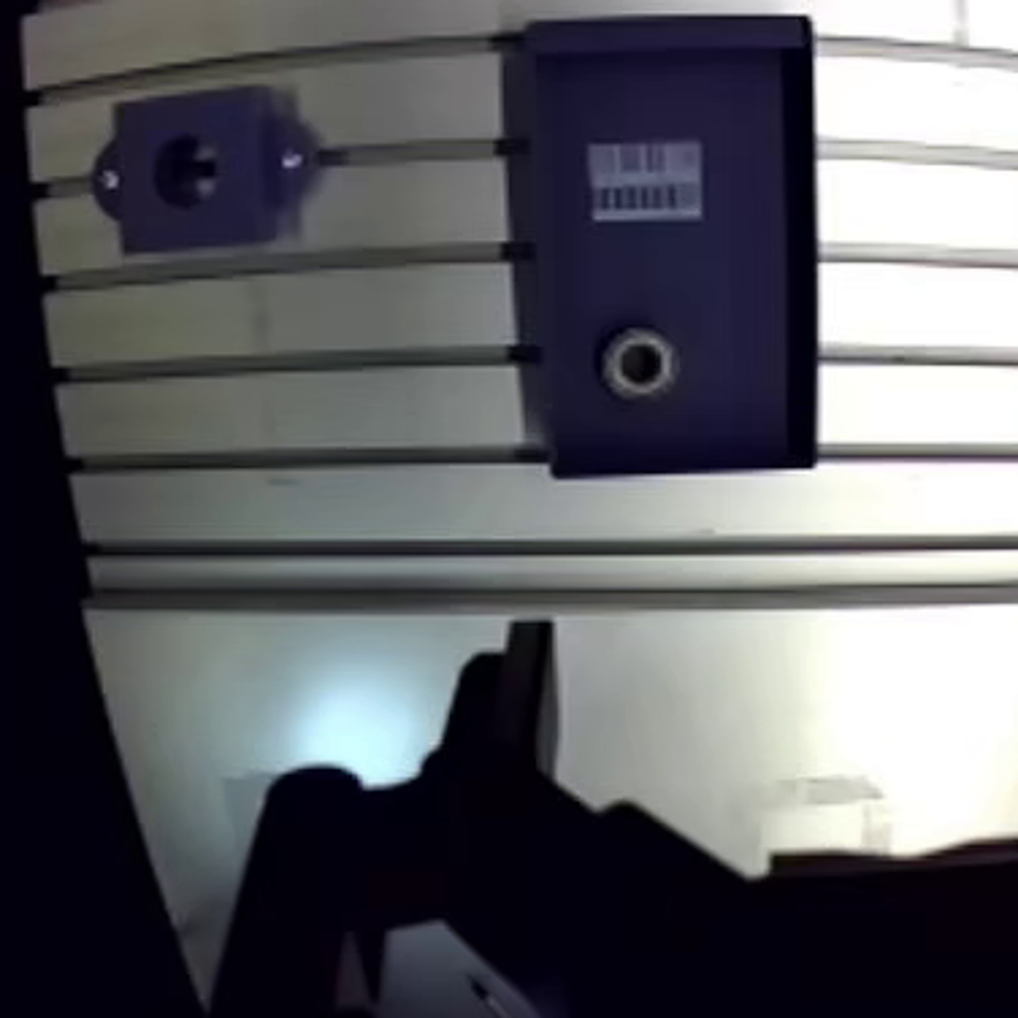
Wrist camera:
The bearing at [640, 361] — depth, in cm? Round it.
49

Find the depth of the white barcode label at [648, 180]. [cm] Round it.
46

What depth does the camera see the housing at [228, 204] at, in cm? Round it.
44

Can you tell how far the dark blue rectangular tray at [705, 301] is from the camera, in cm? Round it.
48

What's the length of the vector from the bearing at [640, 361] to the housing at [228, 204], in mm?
209

